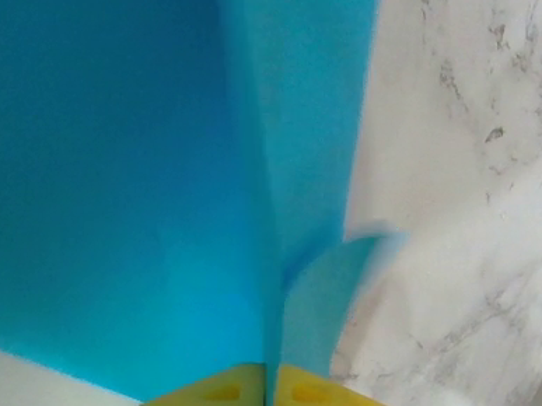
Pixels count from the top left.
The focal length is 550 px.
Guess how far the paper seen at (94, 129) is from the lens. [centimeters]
8.5 centimeters
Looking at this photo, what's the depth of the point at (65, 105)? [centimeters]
8.0 centimeters
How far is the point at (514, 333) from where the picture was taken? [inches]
15.0 inches
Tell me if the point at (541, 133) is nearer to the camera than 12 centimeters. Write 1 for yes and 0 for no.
0
